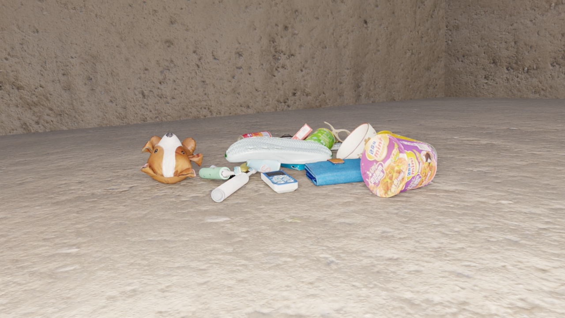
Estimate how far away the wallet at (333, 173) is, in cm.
85.6
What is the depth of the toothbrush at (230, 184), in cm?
84.6
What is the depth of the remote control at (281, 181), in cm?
82.8
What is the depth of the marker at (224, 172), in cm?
97.0
